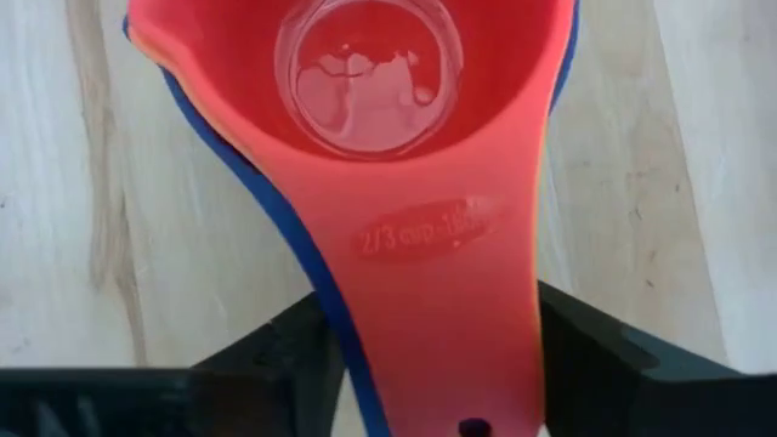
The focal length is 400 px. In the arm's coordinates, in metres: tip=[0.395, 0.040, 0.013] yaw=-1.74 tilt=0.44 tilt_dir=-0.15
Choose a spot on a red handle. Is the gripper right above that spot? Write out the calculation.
Red handle: pixel (449, 328)
Spot straight below the gripper: (428, 288)
Gap right in the picture ≈ 0.001 m
Gap up in the picture ≈ -0.004 m
Picture right, in the arm's axes = (cos(yaw), sin(yaw)) = (cos(-1.74), sin(-1.74)) = (-0.168, -0.986)
Picture up, in the arm's axes = (-sin(yaw), cos(yaw)) = (0.986, -0.168)
Move = gap right × picture right + gap up × picture up = 0.001 × (-0.168, -0.986) + (-0.004) × (0.986, -0.168) = (-0.004, 0.000) m
Target = tip + move = (0.395, 0.040) + (-0.004, 0.000) = (0.391, 0.040) m
Distance to move = √((-0.004)² + 0.000²) = 0.004 m
Lined up (within 0.02 m)? 0.004 < 0.02, so yes
